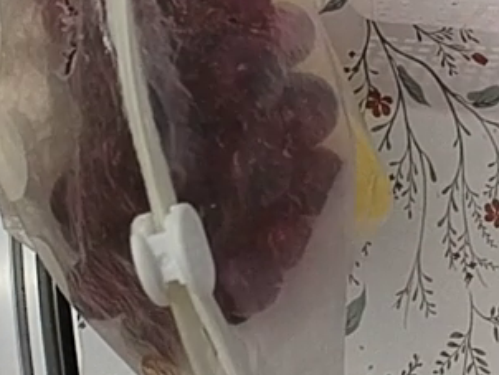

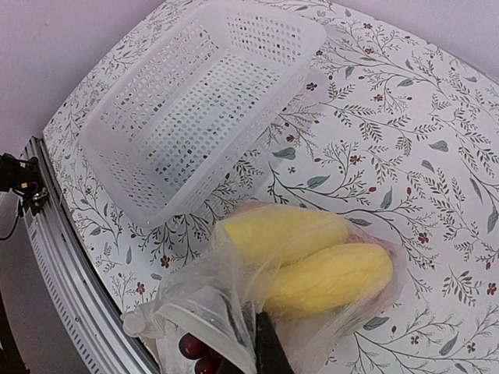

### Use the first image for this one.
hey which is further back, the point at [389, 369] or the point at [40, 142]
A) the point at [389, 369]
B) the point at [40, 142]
A) the point at [389, 369]

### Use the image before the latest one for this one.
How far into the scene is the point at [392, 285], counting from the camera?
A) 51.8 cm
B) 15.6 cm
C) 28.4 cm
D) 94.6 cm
C) 28.4 cm

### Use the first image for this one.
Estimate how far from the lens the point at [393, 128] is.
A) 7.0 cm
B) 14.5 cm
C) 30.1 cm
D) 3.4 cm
C) 30.1 cm

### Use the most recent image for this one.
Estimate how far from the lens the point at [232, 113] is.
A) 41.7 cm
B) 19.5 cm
A) 41.7 cm

